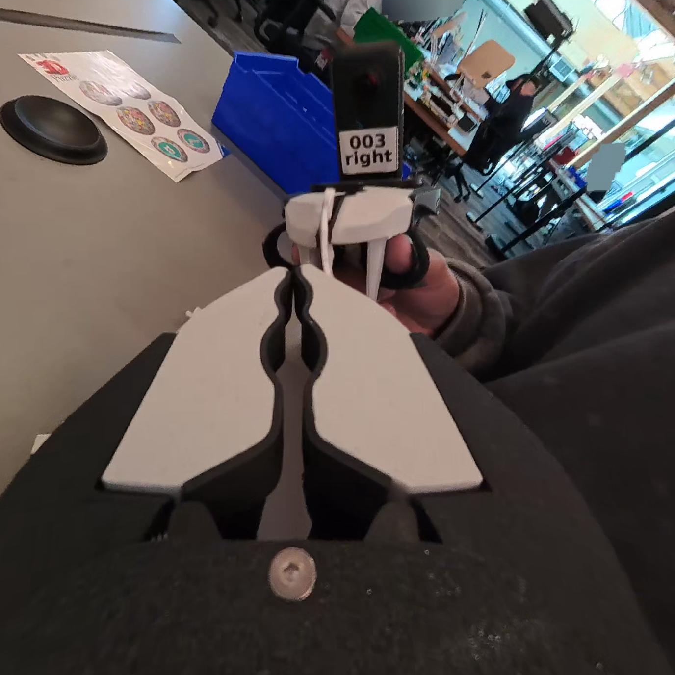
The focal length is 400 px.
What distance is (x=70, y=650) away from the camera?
1.73 inches

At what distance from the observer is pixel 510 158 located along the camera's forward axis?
15.651ft

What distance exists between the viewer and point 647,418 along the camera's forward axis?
0.242m

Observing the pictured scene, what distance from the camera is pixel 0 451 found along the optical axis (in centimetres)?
20.6

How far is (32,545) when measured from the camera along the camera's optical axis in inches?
2.14

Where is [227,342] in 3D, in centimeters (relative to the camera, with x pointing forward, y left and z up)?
(9.0, 2.6, 0.0)

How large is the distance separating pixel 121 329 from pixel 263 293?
23.2 centimetres

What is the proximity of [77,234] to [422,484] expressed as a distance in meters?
0.347

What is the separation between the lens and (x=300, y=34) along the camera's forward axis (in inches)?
78.99

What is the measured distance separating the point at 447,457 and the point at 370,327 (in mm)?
37

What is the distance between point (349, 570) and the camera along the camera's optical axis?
53 millimetres

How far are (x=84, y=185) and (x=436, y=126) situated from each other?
5.359 feet

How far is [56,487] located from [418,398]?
65 millimetres

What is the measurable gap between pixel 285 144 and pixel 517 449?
0.543 m

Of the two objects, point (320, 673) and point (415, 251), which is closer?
point (320, 673)

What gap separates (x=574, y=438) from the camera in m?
0.266

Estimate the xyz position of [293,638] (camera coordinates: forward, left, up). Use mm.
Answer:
(47, 5, -33)

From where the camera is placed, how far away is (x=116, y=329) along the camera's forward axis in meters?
0.285

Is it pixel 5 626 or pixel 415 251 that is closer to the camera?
pixel 5 626

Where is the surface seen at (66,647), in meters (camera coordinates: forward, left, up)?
(0.044, 0.030, -0.033)
